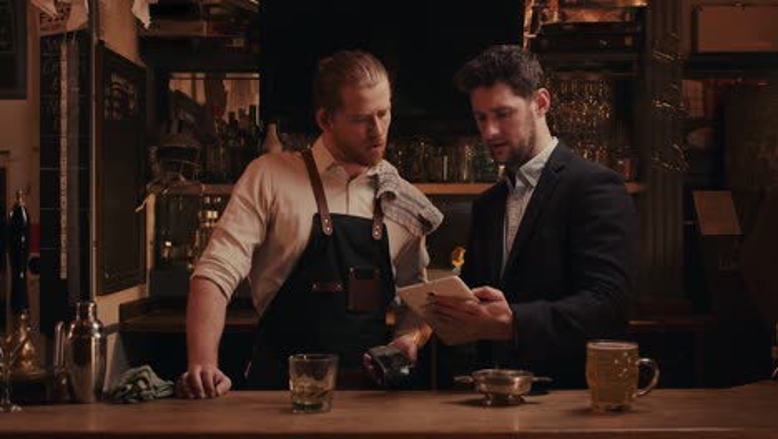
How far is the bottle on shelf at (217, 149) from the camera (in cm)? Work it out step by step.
Endpoints: (217, 106), (214, 182)
Actual span ~ 36.6 cm
Span in pixels = sqrt((217 - 214)**2 + (182 - 106)**2) = 76 px
Focal length ~ 1140 px
Distance = focal length * actual span / span in pixels = 1140 * 36.6 / 76 = 549.0 cm
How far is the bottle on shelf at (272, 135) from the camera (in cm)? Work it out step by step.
Endpoints: (272, 121), (272, 153)
Actual span ~ 14.8 cm
Span in pixels = 153 - 121 = 32 px
Distance = focal length * actual span / span in pixels = 1140 * 14.8 / 32 = 527.2 cm
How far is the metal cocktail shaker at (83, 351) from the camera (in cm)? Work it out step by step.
Endpoints: (85, 300), (85, 402)
Actual span ~ 23.2 cm
Span in pixels = 402 - 300 = 102 px
Distance = focal length * actual span / span in pixels = 1140 * 23.2 / 102 = 259.3 cm
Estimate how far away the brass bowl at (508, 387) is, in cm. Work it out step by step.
Endpoints: (454, 379), (551, 379)
Actual span ~ 21.3 cm
Span in pixels = 551 - 454 = 97 px
Distance = focal length * actual span / span in pixels = 1140 * 21.3 / 97 = 250.3 cm
